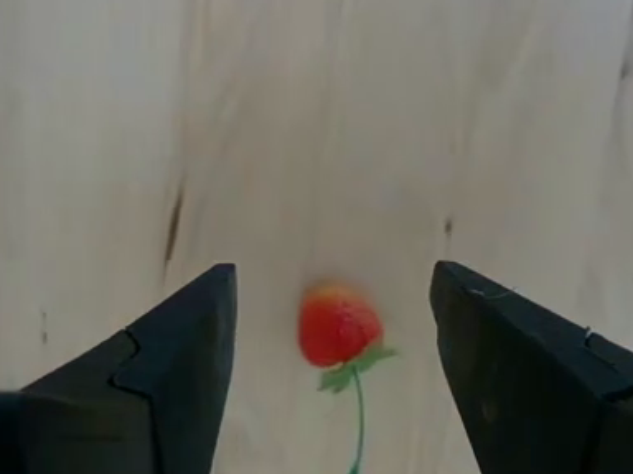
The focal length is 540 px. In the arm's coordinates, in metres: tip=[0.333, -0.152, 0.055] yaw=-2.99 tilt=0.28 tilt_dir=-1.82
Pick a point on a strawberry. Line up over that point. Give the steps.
Strawberry: at (337, 328)
Going straight down, the gripper lands at: (284, 236)
Offset right in the image ≈ 0.015 m
Offset up in the image ≈ -0.028 m
Image right, in the arm's axes = (cos(yaw), sin(yaw)) = (cos(-2.99), sin(-2.99)) = (-0.989, -0.151)
Image up, in the arm's axes = (-sin(yaw), cos(yaw)) = (0.151, -0.989)
Move = offset right · image right + offset up · image up = 0.015 · (-0.989, -0.151) + (-0.028) · (0.151, -0.989) = (-0.019, 0.025) m
Goal = tip + move = (0.333, -0.152) + (-0.019, 0.025) = (0.314, -0.127) m
Length of the move = √((-0.019)² + 0.025²) = 0.031 m
Lined up before the move (within 0.02 m)? 0.031 ≥ 0.02, so no
